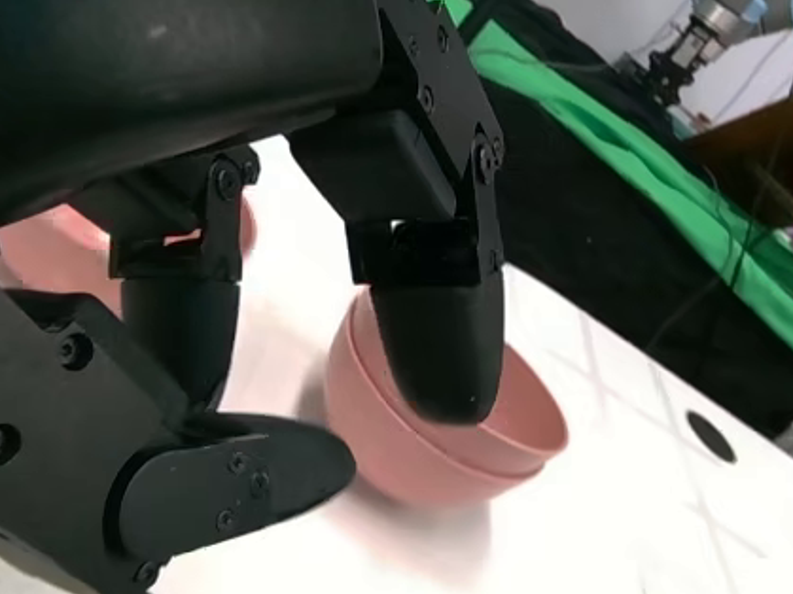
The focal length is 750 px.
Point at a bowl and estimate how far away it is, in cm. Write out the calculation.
Location: (400, 464)
Endpoints: (327, 370), (482, 500)
Apparent size = sqrt((482 - 327)**2 + (500 - 370)**2) = 202 px
Actual size ~ 8.7 cm
Distance from the camera = focal length * actual size / apparent size = 750 * 8.7 / 202 = 32.3 cm
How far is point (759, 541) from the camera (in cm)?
57.1
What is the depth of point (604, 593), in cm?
39.7
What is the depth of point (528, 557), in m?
0.38
